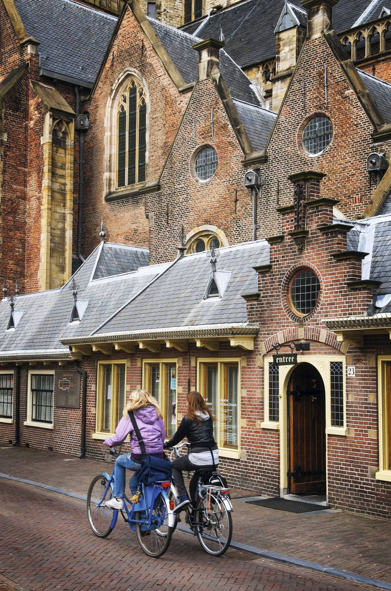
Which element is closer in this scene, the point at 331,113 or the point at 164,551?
the point at 164,551

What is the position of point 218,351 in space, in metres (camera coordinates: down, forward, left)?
(1.07, 13.54, -0.44)

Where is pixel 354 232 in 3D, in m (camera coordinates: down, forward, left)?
(-1.07, 11.97, -2.70)

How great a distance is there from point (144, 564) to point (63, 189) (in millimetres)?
23924

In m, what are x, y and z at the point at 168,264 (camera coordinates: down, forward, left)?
(-0.75, 17.16, 0.65)

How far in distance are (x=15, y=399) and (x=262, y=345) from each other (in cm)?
1028

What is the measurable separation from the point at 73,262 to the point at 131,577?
23.4 metres

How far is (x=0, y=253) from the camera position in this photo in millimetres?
29484

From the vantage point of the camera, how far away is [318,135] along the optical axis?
18.9 metres

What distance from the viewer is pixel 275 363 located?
12.3m

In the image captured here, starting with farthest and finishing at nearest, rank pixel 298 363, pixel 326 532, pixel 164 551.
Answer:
pixel 298 363 → pixel 326 532 → pixel 164 551

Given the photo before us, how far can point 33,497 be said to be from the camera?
39.7ft

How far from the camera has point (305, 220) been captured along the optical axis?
38.7ft

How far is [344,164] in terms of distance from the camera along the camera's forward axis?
18.1 meters

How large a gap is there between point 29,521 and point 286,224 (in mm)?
6290

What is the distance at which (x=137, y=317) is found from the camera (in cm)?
1572

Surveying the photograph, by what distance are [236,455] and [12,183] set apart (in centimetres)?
2086

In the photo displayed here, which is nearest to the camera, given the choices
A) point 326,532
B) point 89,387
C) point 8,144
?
point 326,532

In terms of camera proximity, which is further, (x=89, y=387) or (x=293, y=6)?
(x=293, y=6)

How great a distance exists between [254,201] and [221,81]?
4.19m

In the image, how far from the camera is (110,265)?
21.0 m

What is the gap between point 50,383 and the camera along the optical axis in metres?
19.0

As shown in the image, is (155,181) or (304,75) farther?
(155,181)
